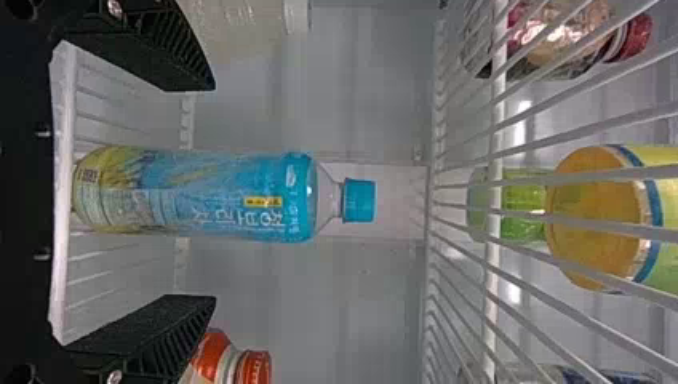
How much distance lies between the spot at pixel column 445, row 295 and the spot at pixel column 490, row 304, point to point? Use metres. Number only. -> 0.102
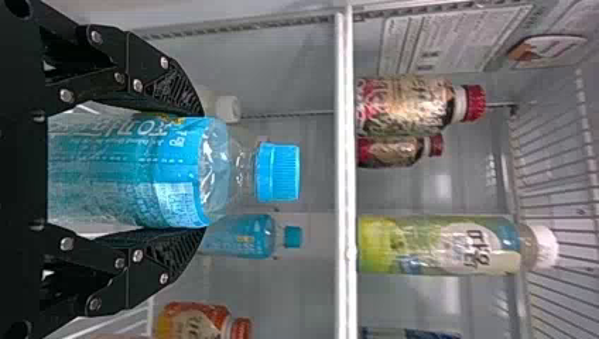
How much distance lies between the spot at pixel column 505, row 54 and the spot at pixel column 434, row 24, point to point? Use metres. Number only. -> 0.121
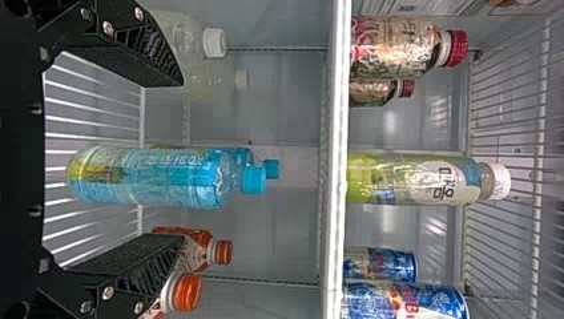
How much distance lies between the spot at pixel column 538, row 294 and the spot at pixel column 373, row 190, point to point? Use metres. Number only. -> 0.301
